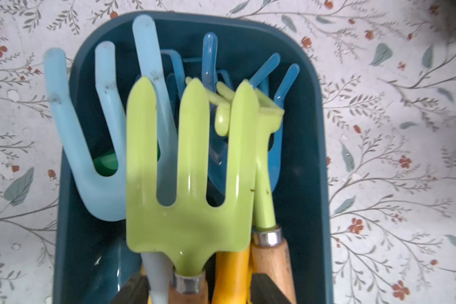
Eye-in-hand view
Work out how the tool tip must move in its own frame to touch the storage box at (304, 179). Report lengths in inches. right: 2.9 inches, up: 0.7 inches, forward: 2.6 inches
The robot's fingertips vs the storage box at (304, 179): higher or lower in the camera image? lower
